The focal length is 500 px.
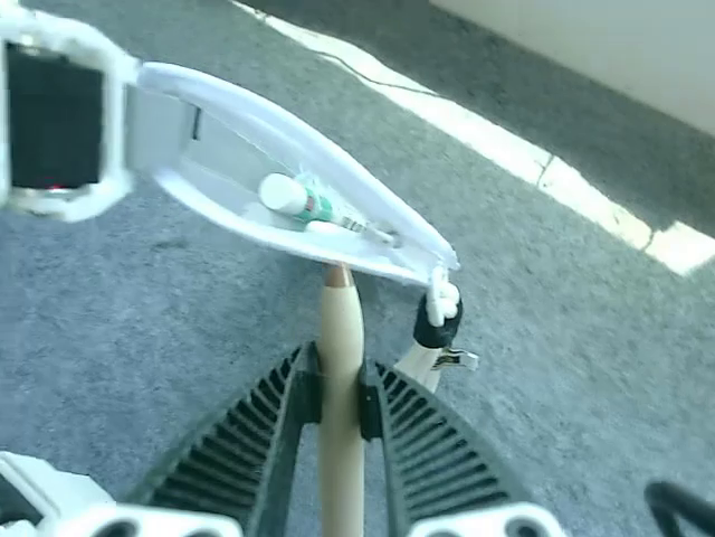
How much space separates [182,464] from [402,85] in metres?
0.443

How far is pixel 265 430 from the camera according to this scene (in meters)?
0.099

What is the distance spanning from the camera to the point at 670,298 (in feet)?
1.219

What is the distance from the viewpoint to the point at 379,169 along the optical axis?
1.414 feet

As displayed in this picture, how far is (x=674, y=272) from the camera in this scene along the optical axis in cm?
38.1

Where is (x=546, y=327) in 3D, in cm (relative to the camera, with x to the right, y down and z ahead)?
(12.7, 4.2, 36.4)

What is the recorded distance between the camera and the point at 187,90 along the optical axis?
0.171m

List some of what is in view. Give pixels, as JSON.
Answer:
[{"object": "clear white pouch", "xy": [280, 167]}, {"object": "tan pencil", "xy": [340, 323]}]

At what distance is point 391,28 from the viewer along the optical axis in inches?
20.01

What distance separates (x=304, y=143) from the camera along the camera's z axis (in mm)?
177

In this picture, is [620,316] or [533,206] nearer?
[620,316]

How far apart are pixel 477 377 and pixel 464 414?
2.7cm

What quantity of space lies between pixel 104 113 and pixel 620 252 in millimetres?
367

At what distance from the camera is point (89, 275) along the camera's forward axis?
0.391 m

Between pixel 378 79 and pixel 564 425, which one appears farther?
pixel 378 79

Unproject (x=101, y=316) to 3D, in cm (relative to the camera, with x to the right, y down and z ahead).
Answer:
(-20.0, 3.5, 37.5)

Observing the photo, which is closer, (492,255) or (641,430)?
(641,430)

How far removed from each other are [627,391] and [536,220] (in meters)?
0.142
